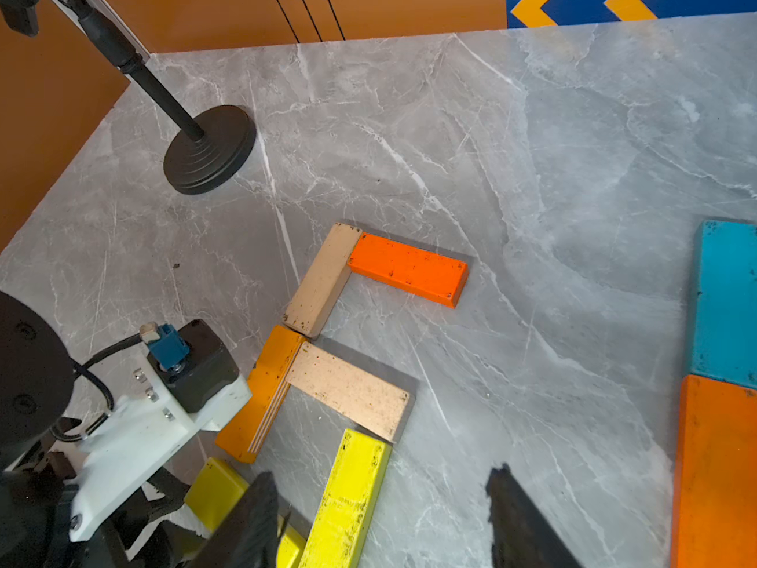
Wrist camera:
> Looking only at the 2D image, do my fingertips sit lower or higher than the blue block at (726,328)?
The fingertips are lower in the 2D image.
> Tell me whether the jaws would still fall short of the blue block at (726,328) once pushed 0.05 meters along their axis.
Yes
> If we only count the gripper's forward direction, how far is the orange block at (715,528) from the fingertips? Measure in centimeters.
Along the tool axis, the orange block at (715,528) sits beyond the tool tip by 4.6 centimeters.
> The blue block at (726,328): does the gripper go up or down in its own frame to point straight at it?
In the gripper frame, pointing straight at the blue block at (726,328) requires the gripper to move down.
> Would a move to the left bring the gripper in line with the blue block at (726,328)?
No
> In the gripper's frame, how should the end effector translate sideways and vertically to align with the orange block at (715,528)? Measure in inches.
To line the gripper up with the orange block at (715,528) in its own frame, it should move 5.8 inches to the right and 3.4 inches down.
